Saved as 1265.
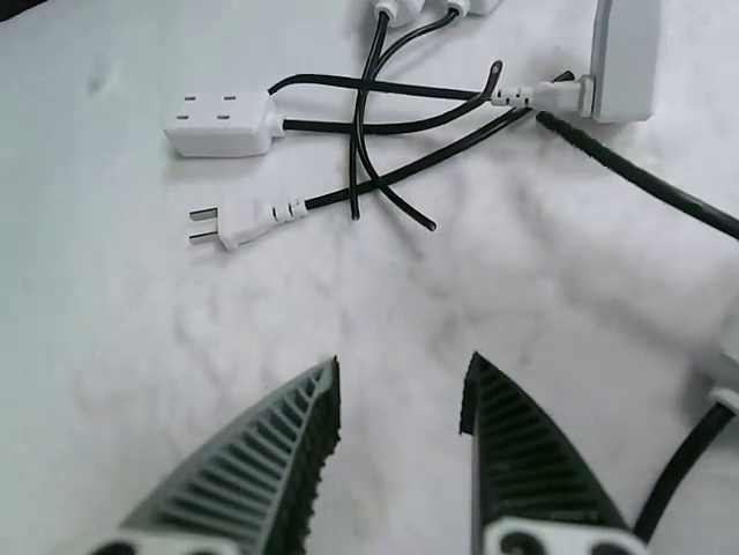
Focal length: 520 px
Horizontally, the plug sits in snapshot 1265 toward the left.
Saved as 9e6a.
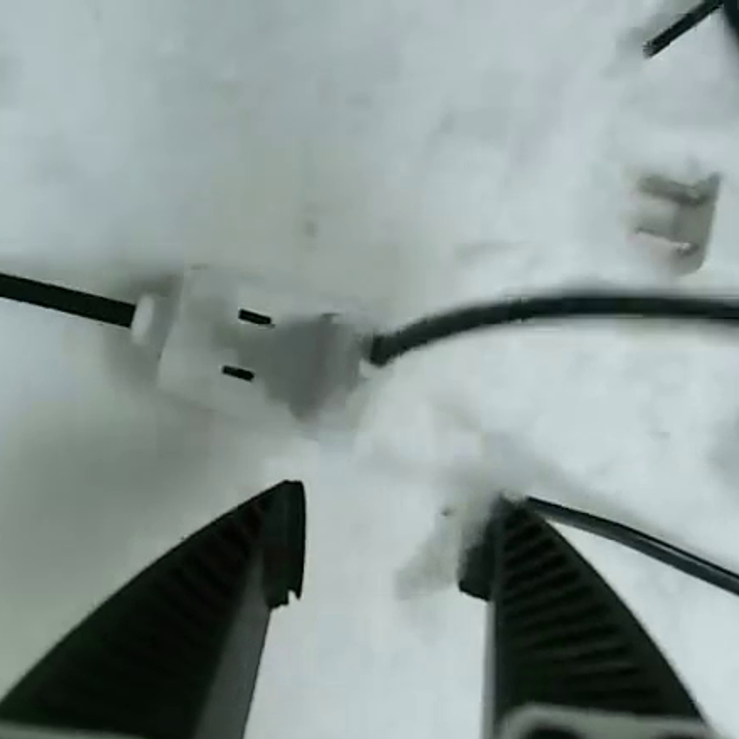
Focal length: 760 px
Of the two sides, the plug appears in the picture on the left.
